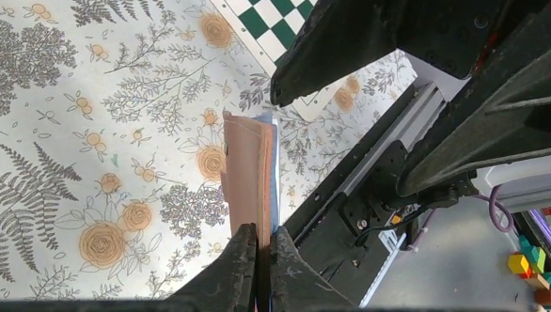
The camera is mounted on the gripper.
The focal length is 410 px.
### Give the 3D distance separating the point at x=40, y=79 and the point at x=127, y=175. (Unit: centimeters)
approx 11.4 cm

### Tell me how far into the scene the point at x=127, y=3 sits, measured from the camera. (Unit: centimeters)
Its depth is about 44.0 cm.

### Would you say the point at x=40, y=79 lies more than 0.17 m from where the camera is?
Yep.

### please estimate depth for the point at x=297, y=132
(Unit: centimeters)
Roughly 54.1 cm from the viewpoint.

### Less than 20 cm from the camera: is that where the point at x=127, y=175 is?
Nope.

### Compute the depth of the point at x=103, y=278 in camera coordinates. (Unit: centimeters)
Roughly 34.4 cm.

